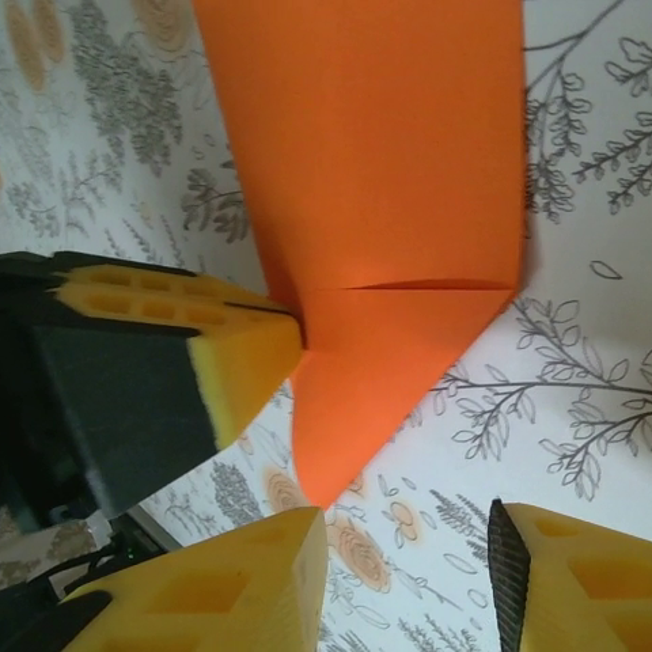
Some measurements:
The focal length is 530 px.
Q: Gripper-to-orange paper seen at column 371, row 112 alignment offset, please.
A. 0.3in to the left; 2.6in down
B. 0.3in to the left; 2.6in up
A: B.
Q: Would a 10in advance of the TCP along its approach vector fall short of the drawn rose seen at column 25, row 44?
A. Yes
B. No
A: B.
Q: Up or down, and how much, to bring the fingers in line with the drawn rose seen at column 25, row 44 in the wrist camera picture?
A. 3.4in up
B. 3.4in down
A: A.
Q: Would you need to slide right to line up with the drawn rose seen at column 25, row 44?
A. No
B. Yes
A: A.
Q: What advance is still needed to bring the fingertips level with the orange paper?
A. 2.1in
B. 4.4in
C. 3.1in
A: A.
